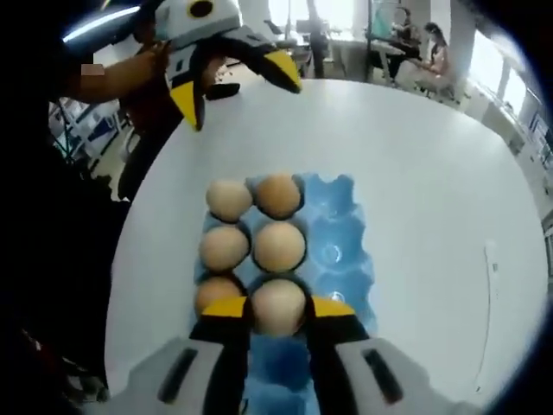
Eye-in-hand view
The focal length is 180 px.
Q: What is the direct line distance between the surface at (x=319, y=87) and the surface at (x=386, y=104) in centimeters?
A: 16.0 centimetres.
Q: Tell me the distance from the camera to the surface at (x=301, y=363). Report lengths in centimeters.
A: 9.6 centimetres.
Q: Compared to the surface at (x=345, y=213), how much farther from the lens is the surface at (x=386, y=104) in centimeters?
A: 13.8 centimetres.
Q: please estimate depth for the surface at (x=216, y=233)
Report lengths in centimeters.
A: 13.4 centimetres.
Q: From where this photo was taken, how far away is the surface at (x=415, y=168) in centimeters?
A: 20.0 centimetres.
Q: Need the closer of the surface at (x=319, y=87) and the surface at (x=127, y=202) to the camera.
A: The surface at (x=127, y=202).
